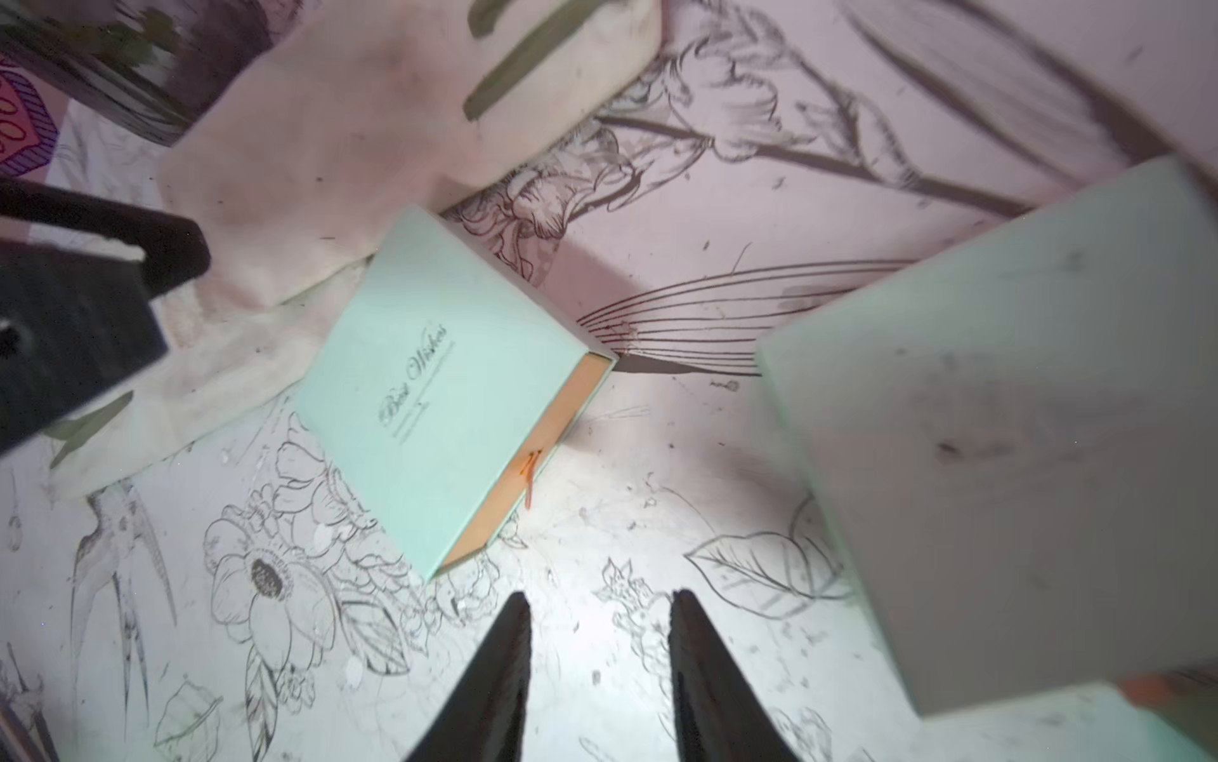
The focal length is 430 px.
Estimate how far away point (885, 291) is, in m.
0.108
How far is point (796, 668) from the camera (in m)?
0.138
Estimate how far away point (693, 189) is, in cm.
16.2
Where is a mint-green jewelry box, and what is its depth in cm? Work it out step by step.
Position in the image: (454, 376)
Endpoints: (362, 502), (517, 275)
Span in the image = √((517 - 362)² + (502 - 275)²) = 275 px
True span ≈ 9.4 cm
Distance = focal length · true span / span in the image = 430 · 9.4 / 275 = 14.7 cm
